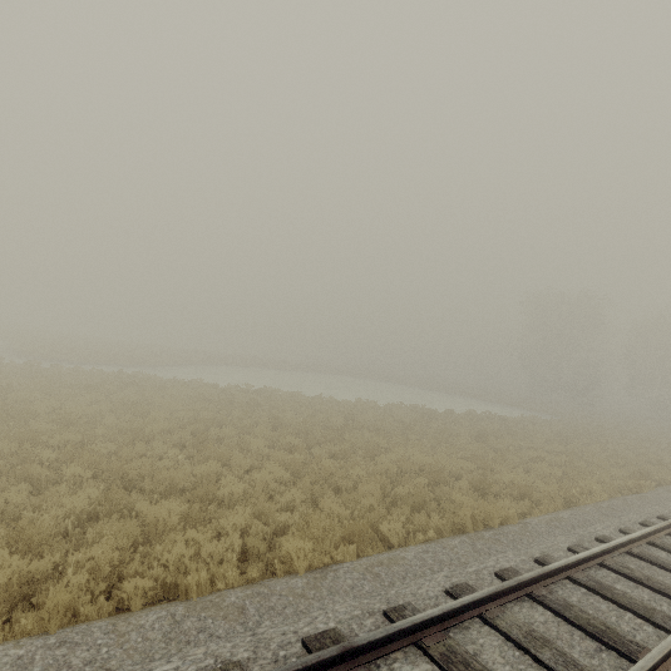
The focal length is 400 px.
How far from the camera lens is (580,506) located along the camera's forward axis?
35.4 ft

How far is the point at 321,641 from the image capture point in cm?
425

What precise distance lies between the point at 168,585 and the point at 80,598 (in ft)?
3.41

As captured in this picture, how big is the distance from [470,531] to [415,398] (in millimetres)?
31712

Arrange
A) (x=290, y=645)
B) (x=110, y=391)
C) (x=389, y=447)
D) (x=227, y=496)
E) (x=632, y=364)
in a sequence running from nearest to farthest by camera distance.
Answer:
1. (x=290, y=645)
2. (x=227, y=496)
3. (x=389, y=447)
4. (x=110, y=391)
5. (x=632, y=364)

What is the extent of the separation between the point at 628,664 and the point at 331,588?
3491 millimetres

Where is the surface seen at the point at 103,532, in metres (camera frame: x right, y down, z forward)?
(-3.65, 3.13, 6.73)

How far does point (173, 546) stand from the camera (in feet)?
21.3

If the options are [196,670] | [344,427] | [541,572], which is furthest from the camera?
[344,427]

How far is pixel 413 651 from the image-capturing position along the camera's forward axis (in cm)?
432

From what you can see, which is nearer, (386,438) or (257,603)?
(257,603)

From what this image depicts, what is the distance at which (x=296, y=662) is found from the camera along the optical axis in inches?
146

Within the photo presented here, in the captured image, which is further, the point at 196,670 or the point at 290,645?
the point at 290,645

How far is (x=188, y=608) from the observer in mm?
4842

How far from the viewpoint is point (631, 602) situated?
18.3ft

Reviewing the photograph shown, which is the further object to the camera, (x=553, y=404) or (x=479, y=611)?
(x=553, y=404)

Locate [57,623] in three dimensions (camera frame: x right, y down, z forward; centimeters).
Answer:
(-283, 295, 441)

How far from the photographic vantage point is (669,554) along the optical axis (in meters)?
7.47

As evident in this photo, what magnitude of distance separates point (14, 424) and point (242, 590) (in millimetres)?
10365

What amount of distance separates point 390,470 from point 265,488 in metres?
3.94

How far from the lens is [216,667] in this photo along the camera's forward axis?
380cm
